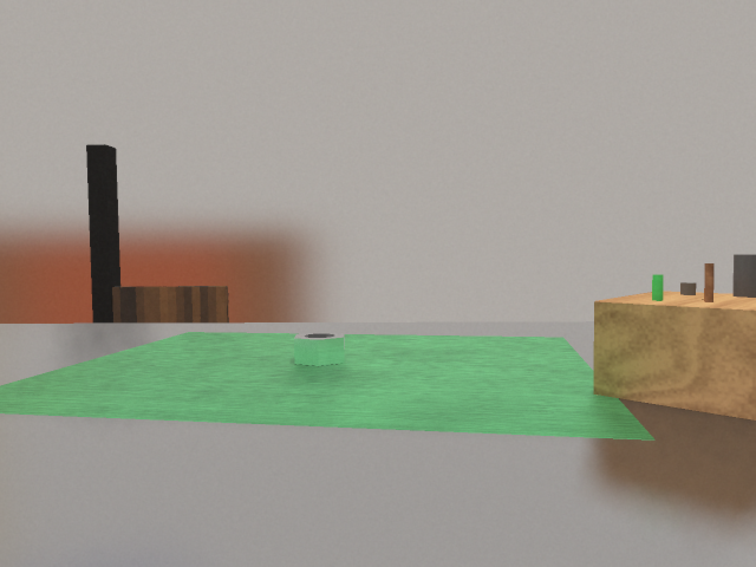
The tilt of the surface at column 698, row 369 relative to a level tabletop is 90 deg.
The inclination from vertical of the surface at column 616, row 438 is 89 deg.
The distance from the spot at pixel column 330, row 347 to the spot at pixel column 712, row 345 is 0.26 metres.
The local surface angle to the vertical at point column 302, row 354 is 0 deg.
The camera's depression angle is 3 deg.
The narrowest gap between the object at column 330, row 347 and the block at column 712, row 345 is 0.19 metres.
